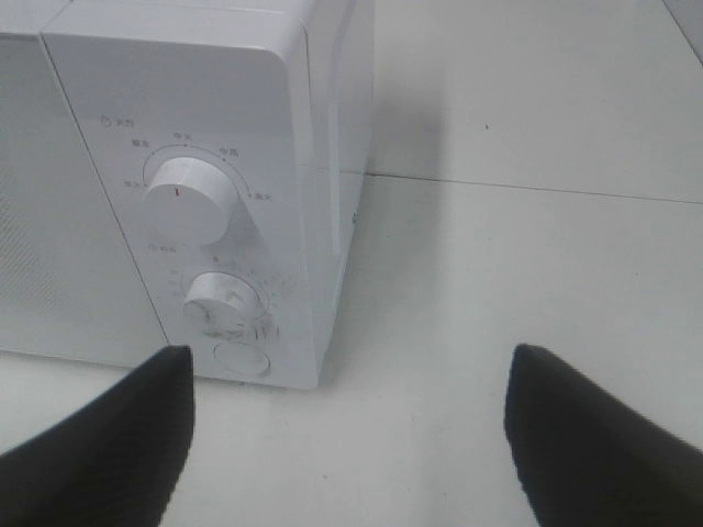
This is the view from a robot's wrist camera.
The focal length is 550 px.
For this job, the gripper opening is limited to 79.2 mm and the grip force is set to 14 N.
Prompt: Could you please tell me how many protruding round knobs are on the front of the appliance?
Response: There are two protruding round knobs on the front.

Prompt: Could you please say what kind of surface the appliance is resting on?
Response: It is resting on a plain, light-coloured flat surface.

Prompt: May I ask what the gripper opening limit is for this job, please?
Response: 79.2 mm

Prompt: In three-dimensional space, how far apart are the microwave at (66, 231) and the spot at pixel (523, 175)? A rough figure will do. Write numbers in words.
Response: forty-two centimetres

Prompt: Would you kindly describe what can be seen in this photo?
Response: A pale appliance with a control panel of round knobs and small printed markings stands at the left, on a light surface in front of a plain, light wall. Two dark, blurry gripper fingers reach in from the lower corners. The rest of the surface looks mostly empty.

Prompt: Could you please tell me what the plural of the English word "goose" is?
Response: The plural of "goose" is "geese".

